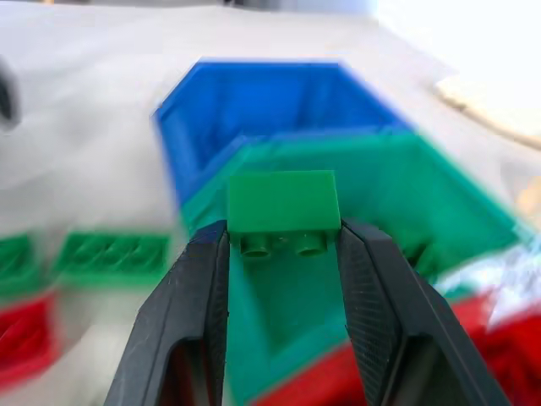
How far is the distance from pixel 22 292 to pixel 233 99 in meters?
0.206

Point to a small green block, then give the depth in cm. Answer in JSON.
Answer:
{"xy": [283, 211], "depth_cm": 9.5}

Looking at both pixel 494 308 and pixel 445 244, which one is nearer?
pixel 494 308

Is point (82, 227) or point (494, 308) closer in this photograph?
point (494, 308)

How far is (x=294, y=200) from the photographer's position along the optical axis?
0.316 ft

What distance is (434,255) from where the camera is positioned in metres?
0.226

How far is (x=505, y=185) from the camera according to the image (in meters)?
0.365

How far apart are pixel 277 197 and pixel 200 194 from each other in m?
0.111

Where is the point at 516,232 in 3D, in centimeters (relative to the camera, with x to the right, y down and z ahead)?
(15.0, 1.8, 19.7)

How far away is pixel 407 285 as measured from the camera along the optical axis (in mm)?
63

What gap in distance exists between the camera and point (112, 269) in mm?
188

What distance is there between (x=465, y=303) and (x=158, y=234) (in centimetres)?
16.7

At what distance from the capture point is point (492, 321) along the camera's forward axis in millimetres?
143

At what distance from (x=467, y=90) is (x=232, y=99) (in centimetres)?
40.6

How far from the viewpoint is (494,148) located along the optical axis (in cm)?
42.6

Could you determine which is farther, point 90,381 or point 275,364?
point 90,381

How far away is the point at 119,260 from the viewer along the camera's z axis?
0.629 feet

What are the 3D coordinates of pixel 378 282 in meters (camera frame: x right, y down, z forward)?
(0.022, 0.016, 0.065)
